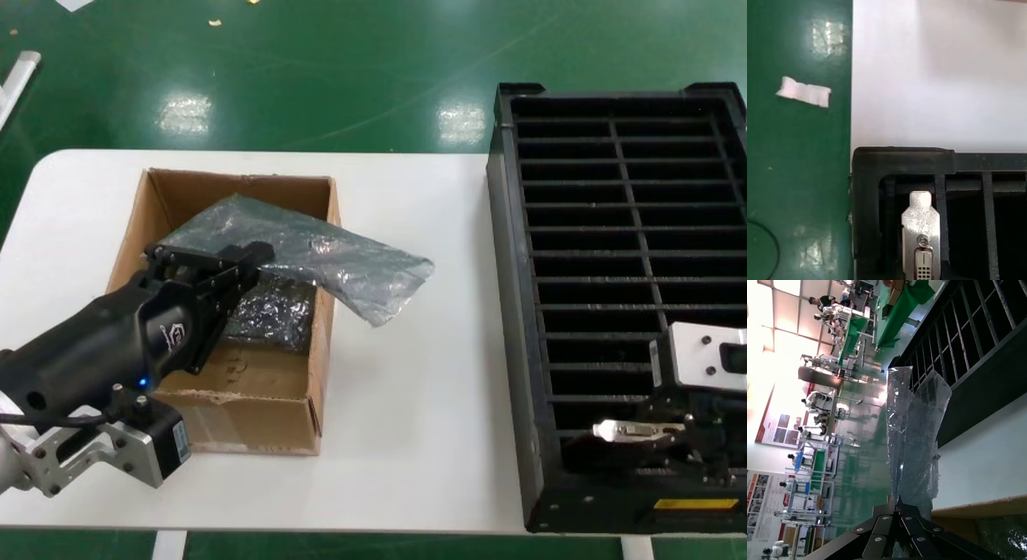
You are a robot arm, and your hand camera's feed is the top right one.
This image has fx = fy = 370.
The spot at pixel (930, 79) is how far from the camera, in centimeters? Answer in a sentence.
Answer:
Looking through the camera, the spot at pixel (930, 79) is about 44.4 centimeters away.
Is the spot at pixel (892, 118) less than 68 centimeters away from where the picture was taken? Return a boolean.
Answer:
true
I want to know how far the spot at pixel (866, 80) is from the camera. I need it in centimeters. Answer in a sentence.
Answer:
The distance between the lens and the spot at pixel (866, 80) is 44.0 centimeters.
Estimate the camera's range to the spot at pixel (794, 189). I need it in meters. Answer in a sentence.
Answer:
Measured from the camera, the spot at pixel (794, 189) is 0.977 meters away.
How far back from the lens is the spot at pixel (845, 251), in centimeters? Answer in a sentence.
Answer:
Measured from the camera, the spot at pixel (845, 251) is 97.1 centimeters away.
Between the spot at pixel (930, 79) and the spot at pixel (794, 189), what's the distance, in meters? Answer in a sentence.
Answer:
The 3D distance between the spot at pixel (930, 79) and the spot at pixel (794, 189) comes to 0.643 meters.
